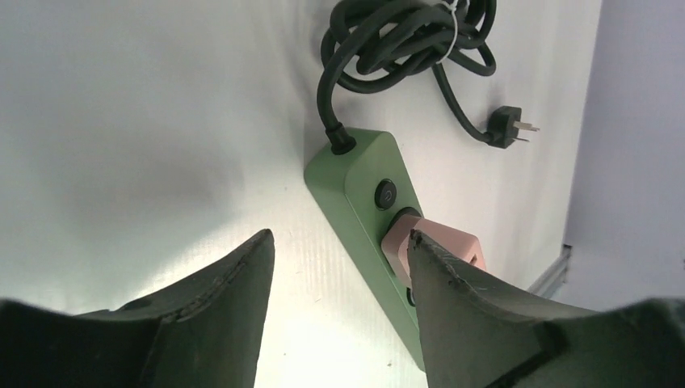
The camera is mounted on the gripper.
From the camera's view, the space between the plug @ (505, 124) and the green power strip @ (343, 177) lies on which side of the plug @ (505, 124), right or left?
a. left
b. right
a
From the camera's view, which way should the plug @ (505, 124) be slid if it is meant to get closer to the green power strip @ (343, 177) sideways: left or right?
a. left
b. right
a
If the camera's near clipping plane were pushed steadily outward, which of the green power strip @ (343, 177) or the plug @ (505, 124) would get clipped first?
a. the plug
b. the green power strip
b
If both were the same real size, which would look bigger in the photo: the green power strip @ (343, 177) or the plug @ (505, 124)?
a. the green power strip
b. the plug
a
